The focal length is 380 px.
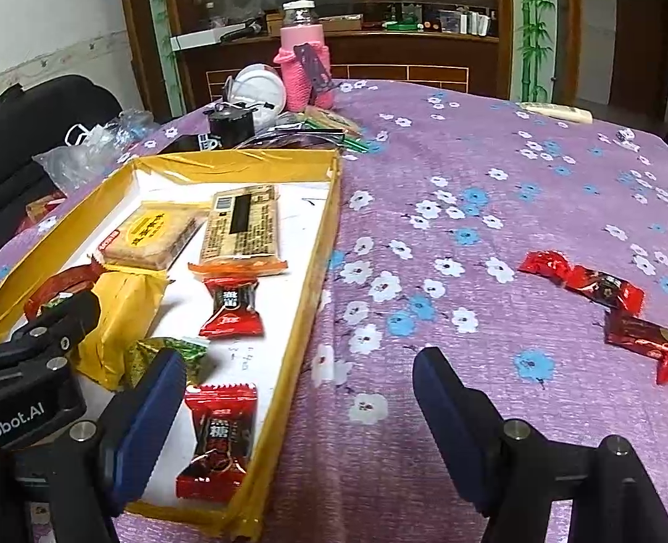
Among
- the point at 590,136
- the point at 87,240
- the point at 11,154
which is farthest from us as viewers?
the point at 11,154

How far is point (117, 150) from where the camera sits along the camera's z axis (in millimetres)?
1011

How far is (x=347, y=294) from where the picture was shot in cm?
25.1

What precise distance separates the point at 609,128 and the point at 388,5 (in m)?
0.976

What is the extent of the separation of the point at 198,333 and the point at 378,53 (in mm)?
1157

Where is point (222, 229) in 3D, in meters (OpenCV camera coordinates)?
(-0.086, -0.032, 0.284)

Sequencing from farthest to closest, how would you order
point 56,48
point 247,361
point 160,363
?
1. point 56,48
2. point 247,361
3. point 160,363

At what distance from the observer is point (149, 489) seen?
14.6 cm

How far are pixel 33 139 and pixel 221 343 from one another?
124.6cm

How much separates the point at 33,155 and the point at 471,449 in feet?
4.505

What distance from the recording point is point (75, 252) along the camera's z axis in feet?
0.942

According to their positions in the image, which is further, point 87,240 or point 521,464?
point 87,240

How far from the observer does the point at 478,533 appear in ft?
0.417

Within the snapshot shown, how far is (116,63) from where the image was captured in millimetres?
1420

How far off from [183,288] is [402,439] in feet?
0.597

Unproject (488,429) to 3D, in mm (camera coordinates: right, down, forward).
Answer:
(36, 36, 77)

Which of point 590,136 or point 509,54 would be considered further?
point 509,54

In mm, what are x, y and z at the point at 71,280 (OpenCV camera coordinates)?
(-187, 9, 226)

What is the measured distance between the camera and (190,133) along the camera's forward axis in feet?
1.694

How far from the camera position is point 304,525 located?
0.443 feet

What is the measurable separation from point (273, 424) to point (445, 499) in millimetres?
84

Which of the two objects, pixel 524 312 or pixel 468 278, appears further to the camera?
pixel 468 278

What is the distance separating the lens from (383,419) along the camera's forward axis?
0.577 feet
